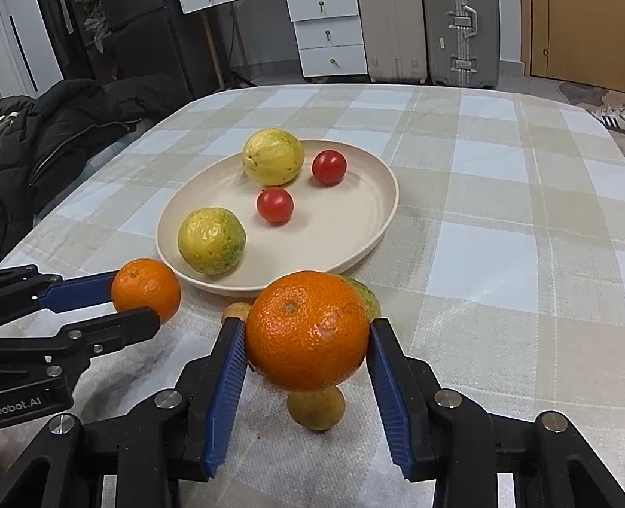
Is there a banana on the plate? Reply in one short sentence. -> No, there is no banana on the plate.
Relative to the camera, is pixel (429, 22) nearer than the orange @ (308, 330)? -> No
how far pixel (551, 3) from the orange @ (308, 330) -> About 91.5 inches
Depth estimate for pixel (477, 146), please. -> About 14.0 inches
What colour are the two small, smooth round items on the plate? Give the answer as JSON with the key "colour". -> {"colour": "red"}
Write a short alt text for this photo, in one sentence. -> A robot gripper holds an orange above a table with a checked cloth and a plate of produce.
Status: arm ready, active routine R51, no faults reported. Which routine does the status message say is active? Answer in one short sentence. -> The active routine is R51.
